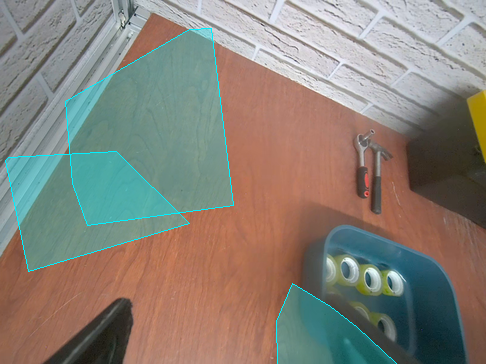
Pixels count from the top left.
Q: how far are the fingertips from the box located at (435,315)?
43.4 cm
